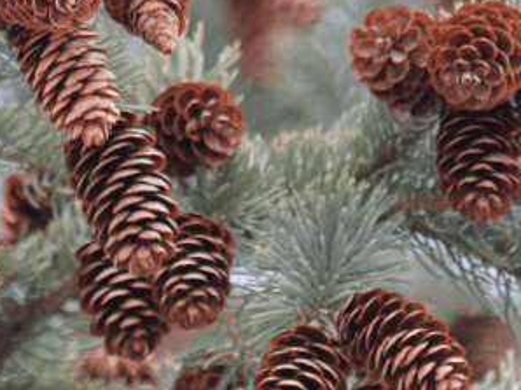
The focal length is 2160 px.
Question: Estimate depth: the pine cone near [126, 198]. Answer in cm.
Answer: 58.2 centimetres

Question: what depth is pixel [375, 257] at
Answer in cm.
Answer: 60.1 centimetres

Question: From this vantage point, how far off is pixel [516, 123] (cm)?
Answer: 60.4 centimetres

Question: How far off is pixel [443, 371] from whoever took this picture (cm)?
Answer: 56.5 centimetres

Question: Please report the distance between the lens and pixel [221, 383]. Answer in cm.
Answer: 63.9 centimetres

